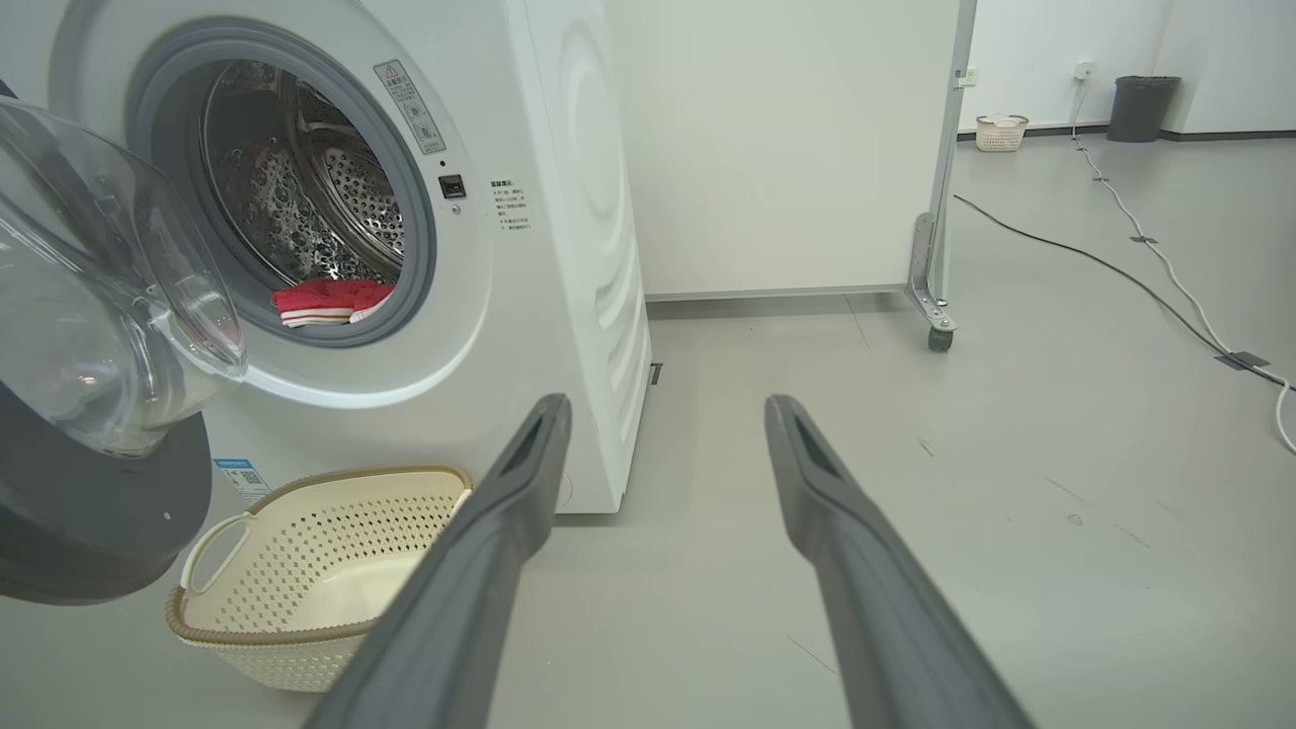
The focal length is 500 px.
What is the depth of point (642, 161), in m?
0.99
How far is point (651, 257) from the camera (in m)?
1.10
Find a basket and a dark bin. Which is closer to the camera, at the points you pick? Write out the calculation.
Basket: pixel (286, 609), depth: about 60.0 cm
Dark bin: pixel (1145, 92), depth: about 221.3 cm
Compare the depths: 60.0 < 221.3
Answer: basket
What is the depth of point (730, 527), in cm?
69.1
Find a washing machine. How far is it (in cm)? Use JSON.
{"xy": [380, 135], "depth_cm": 44.9}
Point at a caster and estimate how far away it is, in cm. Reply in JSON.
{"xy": [938, 337], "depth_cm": 98.9}
